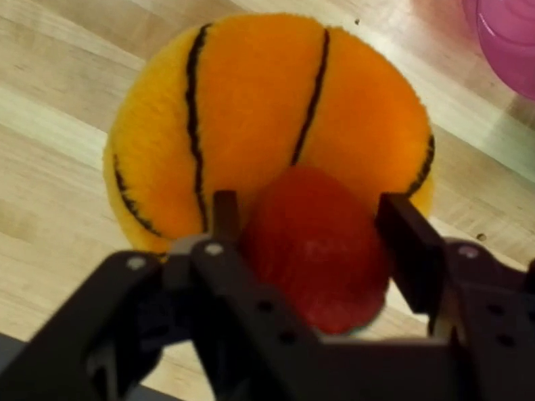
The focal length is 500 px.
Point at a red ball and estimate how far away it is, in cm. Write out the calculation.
Location: (318, 257)
Opposite edges: (261, 194), (382, 307)
Size in pixels = √((382 - 261)² + (307 - 194)²) = 166 px
Actual size ≈ 4.8 cm
Distance = focal length × actual size / size in pixels = 500 × 4.8 / 166 = 14.5 cm
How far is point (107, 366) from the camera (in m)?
0.093
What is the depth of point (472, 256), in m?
0.122
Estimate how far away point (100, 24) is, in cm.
27.3
